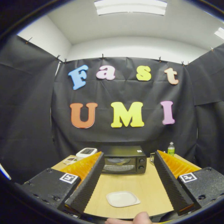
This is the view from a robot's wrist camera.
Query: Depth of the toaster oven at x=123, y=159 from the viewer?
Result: 537 millimetres
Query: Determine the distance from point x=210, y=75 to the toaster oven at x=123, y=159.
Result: 1316 millimetres
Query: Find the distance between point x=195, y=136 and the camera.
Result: 877 millimetres
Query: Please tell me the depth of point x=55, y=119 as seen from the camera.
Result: 1057 millimetres
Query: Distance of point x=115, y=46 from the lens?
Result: 1363 millimetres
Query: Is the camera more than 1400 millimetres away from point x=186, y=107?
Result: nope
